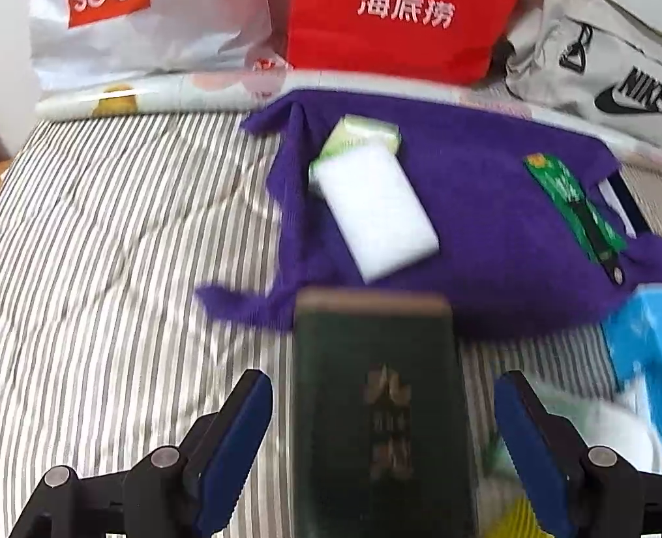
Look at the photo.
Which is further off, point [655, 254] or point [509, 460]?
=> Point [655, 254]
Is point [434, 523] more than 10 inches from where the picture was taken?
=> Nope
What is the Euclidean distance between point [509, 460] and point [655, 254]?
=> 9.4 inches
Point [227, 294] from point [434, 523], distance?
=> 6.2 inches
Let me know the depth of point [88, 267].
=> 9.9 inches
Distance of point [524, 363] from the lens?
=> 9.7 inches
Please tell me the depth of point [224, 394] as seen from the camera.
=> 8.6 inches
